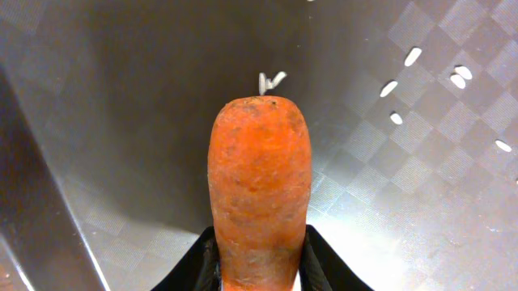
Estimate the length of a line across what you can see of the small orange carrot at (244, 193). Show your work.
Real size ≈ 3.0 cm
Opposite edges: (209, 193), (310, 193)
Apparent size = 310 - 209 = 101 px
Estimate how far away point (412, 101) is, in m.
0.091
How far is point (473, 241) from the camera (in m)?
0.112
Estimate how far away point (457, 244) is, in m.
0.112
